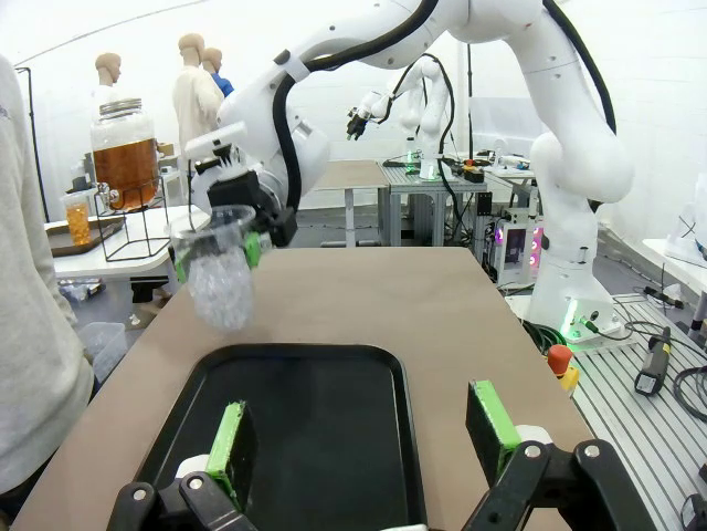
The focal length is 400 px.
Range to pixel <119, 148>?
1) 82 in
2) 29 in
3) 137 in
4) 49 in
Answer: 2
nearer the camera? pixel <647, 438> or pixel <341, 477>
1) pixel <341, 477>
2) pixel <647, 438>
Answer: 1
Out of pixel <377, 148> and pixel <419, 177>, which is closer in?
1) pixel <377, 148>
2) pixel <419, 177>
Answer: 2
